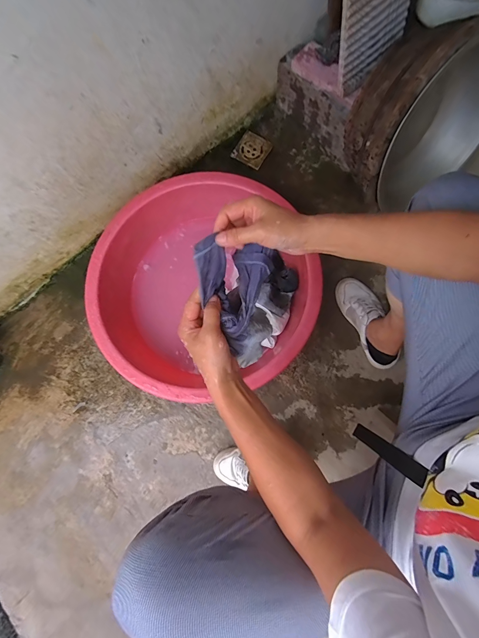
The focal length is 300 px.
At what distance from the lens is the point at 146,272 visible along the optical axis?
2.682 feet

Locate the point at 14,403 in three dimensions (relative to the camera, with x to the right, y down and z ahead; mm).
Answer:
(-597, 224, 802)

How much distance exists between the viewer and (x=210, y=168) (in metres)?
0.873

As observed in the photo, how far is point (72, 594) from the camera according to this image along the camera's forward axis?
0.710 meters

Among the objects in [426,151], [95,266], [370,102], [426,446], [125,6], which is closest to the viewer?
[426,446]

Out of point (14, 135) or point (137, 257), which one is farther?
point (137, 257)

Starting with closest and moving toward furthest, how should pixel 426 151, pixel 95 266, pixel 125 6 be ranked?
pixel 125 6, pixel 95 266, pixel 426 151

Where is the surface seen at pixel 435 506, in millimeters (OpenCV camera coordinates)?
(170, 164, 263)

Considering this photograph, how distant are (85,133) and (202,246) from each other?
1.487 feet

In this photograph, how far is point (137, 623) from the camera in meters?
0.272

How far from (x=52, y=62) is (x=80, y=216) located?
1.089 feet

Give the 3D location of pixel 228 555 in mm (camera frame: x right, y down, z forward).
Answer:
(-11, 244, 311)

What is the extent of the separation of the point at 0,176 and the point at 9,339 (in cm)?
46.1

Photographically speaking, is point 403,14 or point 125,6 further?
point 403,14

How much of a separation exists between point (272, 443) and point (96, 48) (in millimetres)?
672

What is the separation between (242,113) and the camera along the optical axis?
0.829 m

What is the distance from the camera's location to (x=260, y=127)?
89.4 cm

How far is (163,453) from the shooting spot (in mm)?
757

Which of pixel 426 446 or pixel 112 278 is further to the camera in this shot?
pixel 112 278

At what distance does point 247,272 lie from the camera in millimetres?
407

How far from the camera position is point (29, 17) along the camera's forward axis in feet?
1.403

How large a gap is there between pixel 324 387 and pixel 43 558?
0.799m

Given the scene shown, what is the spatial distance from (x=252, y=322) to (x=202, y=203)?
1.488 feet
